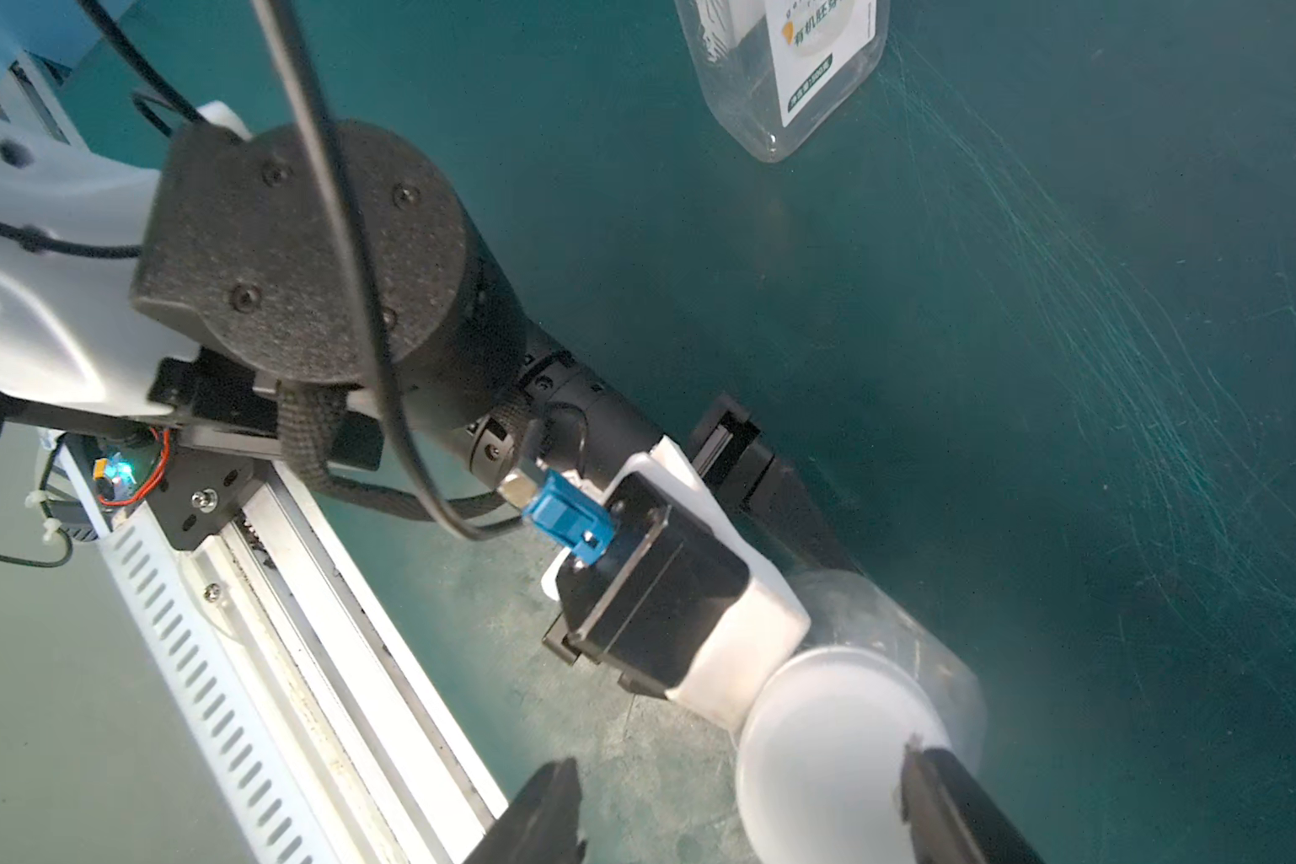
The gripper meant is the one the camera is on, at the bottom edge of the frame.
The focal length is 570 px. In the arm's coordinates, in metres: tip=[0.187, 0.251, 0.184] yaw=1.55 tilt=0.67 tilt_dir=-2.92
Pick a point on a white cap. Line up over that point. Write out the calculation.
White cap: at (837, 714)
Spot straight below the gripper: (744, 775)
Error right in the picture ≈ 0.017 m
Error up in the picture ≈ 0.010 m
Picture right, in the arm's axes = (cos(yaw), sin(yaw)) = (cos(1.55), sin(1.55)) = (0.021, 1.000)
Picture up, in the arm's axes = (-sin(yaw), cos(yaw)) = (-1.000, 0.021)
Move = error right × picture right + error up × picture up = 0.017 × (0.021, 1.000) + 0.010 × (-1.000, 0.021) = (-0.010, 0.017) m
Goal = tip + move = (0.187, 0.251) + (-0.010, 0.017) = (0.177, 0.268) m
Distance to move = √((-0.010)² + 0.017²) = 0.01972 m
Lined up to begin with (within 0.02 m)? 0.01972 < 0.02, so yes
